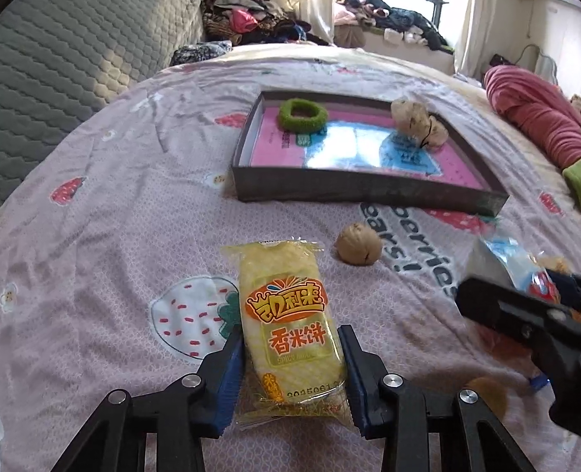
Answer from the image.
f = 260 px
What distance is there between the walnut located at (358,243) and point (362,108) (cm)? They're about 30.5 cm apart.
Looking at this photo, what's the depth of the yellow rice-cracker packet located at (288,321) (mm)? Looks like 105 mm.
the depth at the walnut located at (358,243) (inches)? I'd estimate 6.8 in.
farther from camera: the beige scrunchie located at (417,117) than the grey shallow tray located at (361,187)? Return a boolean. true
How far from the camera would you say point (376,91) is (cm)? Close to 46.8 cm.
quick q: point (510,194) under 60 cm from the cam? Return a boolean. true
